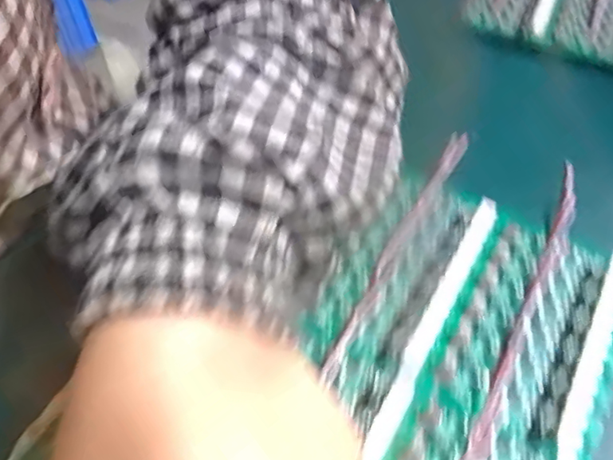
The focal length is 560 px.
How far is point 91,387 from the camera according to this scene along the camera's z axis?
147 mm

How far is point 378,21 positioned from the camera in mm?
300

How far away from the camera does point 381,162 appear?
0.769 ft

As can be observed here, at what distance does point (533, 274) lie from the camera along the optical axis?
10.00 inches

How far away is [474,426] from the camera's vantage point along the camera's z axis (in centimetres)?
21.5

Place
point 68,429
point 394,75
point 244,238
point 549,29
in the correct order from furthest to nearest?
point 549,29
point 394,75
point 244,238
point 68,429

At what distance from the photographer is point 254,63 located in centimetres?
22.8

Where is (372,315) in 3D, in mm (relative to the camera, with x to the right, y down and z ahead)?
(29, 37, 247)

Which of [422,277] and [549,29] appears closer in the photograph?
[422,277]

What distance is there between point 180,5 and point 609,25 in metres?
0.283

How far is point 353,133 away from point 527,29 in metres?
0.193

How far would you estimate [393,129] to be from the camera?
25.0cm

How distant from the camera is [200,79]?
216 mm

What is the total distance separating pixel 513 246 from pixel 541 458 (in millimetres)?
96

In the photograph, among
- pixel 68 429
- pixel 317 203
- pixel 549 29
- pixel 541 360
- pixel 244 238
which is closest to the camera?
pixel 68 429

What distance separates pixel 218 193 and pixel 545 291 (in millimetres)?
159

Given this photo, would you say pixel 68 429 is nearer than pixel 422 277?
Yes

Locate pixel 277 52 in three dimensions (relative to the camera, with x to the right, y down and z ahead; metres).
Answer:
(-0.013, -0.076, 0.239)

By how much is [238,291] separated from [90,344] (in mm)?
41

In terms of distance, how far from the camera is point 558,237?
0.263m

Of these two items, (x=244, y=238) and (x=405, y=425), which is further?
(x=405, y=425)

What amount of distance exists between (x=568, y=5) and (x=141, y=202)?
35.3 centimetres

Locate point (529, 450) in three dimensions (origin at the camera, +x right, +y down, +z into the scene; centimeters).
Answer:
(8.3, 8.1, 20.7)
